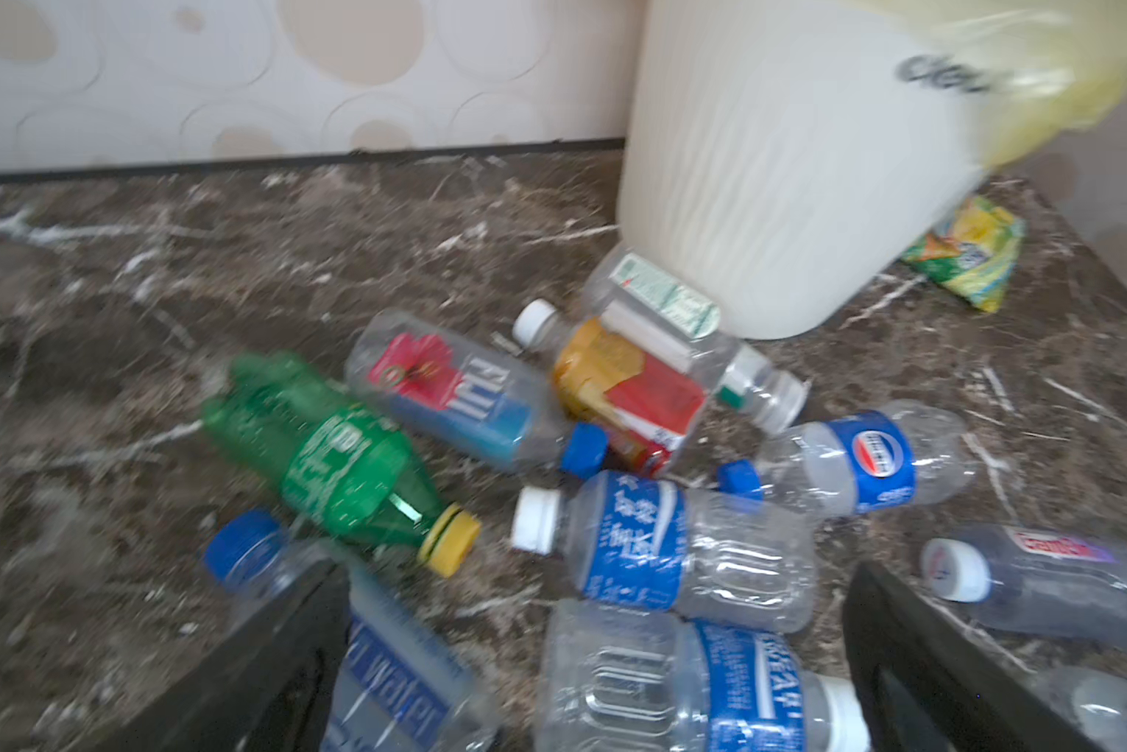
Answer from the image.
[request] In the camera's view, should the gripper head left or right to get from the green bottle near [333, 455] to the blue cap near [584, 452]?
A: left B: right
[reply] B
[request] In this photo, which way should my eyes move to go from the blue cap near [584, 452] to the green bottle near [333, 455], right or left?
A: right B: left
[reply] B
